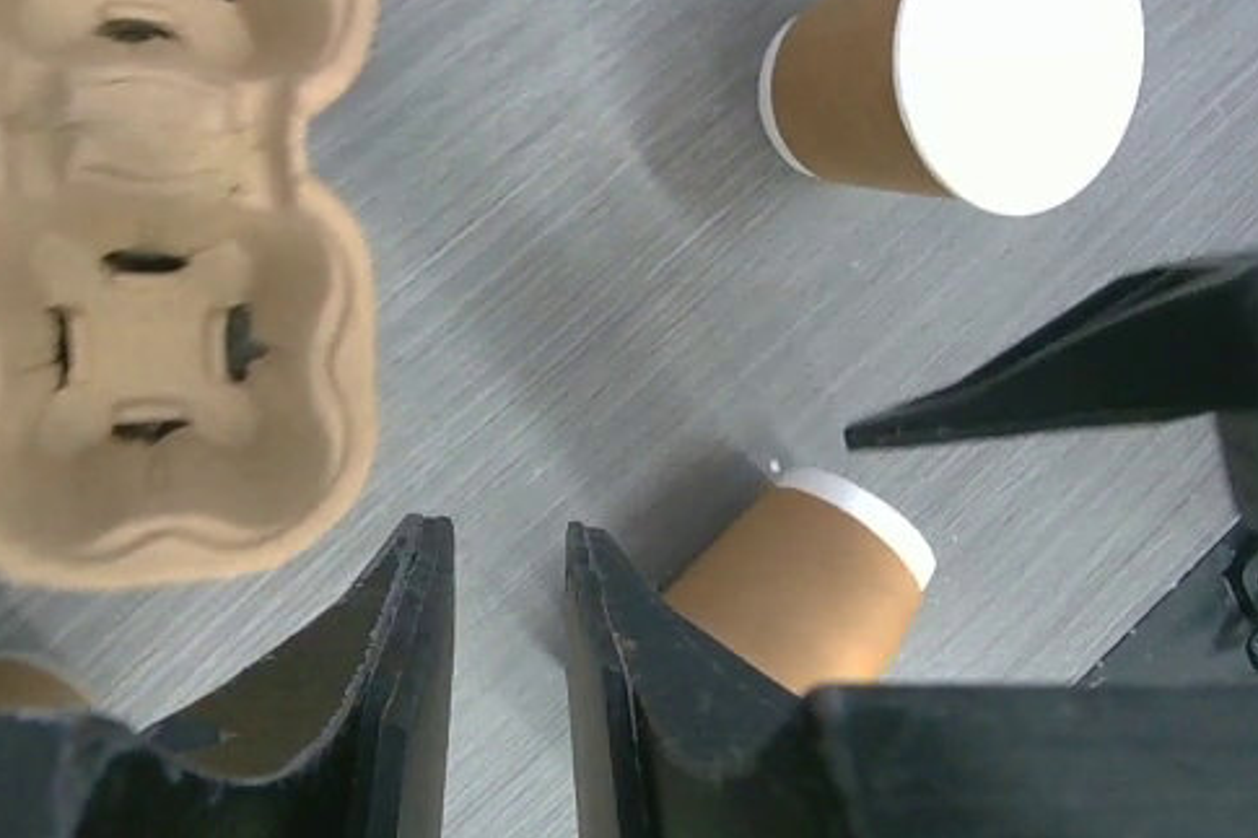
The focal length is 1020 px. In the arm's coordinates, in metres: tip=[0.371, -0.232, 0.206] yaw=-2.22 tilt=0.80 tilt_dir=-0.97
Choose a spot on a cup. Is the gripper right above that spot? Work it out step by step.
Cup: pixel (973, 73)
Spot straight below the gripper: (364, 424)
Gap right in the picture ≈ 0.164 m
Gap up in the picture ≈ 0.095 m
Picture right, in the arm's axes = (cos(yaw), sin(yaw)) = (cos(-2.22), sin(-2.22)) = (-0.605, -0.797)
Picture up, in the arm's axes = (-sin(yaw), cos(yaw)) = (0.797, -0.605)
Move = gap right * picture right + gap up * picture up = 0.164 * (-0.605, -0.797) + 0.095 * (0.797, -0.605) = (-0.024, -0.188) m
Target = tip + move = (0.371, -0.232) + (-0.024, -0.188) = (0.347, -0.420) m
Length of the move = sqrt((-0.024)^2 + (-0.188)^2) = 0.190 m
Lined up (within 0.02 m)? 0.190 >= 0.02, so no
